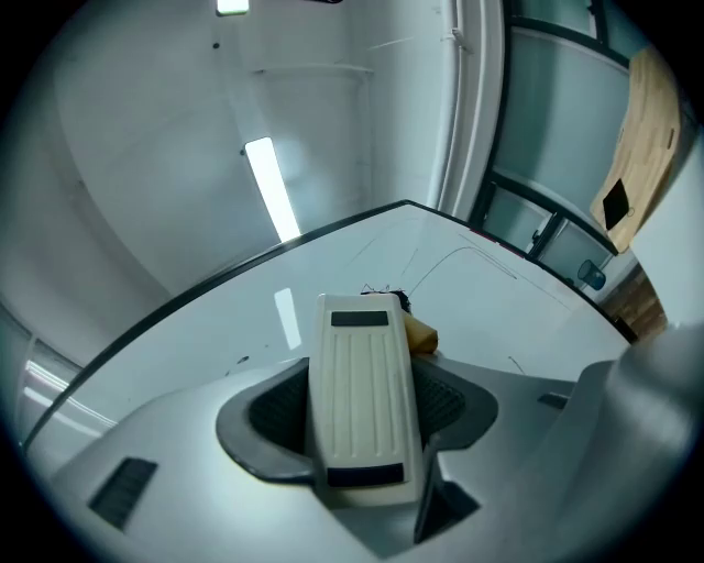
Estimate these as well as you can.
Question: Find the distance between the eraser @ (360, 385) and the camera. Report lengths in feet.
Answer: Around 0.3ft.

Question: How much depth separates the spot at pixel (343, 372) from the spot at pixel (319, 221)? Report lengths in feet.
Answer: Around 6.4ft.

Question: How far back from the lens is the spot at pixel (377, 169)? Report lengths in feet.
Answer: Around 5.8ft.

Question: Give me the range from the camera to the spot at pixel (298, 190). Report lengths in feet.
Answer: Around 5.4ft.

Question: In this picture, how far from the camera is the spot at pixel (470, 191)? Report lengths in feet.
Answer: Around 4.4ft.

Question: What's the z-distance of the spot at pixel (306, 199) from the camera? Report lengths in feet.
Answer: Around 5.8ft.

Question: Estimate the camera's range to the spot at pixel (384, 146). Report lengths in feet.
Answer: Around 5.0ft.

